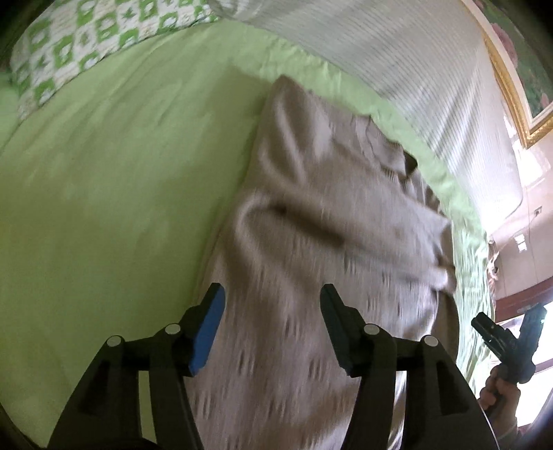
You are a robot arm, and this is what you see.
Q1. Give me the range from the camera to the point at (224,119). Report lengths in centimetres.
A1. 22.0 centimetres

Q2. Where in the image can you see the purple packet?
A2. no purple packet in this image

Q3. Where in the image can you see a light green bedsheet?
A3. (104,173)

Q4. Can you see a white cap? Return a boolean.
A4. false

